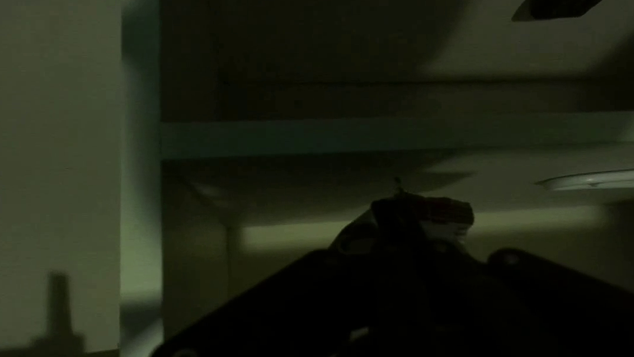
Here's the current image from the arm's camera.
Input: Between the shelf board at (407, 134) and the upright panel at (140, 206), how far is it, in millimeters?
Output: Roughly 97mm in a straight line.
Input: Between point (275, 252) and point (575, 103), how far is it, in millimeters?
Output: Roughly 489mm in a straight line.
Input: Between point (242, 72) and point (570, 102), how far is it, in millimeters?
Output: Roughly 476mm in a straight line.
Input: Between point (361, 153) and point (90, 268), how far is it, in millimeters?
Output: Roughly 460mm in a straight line.
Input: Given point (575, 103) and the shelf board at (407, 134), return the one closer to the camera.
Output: The shelf board at (407, 134) is closer to the camera.
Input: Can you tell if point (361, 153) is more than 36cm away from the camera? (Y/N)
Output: N.
